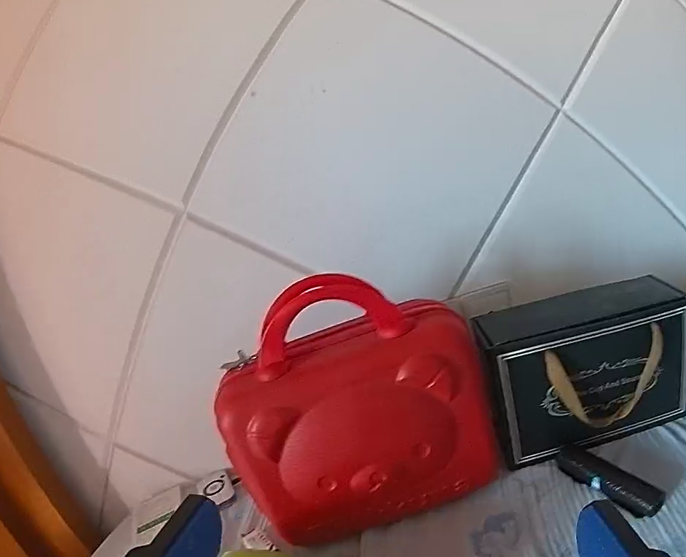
The camera's distance to the surface at (270, 384) comes out to 17.1 in.
From the viewpoint of this photo, the surface at (79, 445) is 27.0 in away.
Measured in 3D, the distance from the surface at (639, 257) to the surface at (442, 458) is 21.1 in.
The surface at (442, 458) is at a depth of 17.3 in.
Taking depth into account, the surface at (227, 128) and the surface at (420, 450) are 19.6 in apart.
The estimated depth of the surface at (420, 450) from the camera is 16.9 in.
In camera coordinates, the surface at (227, 128) has a depth of 24.0 in.
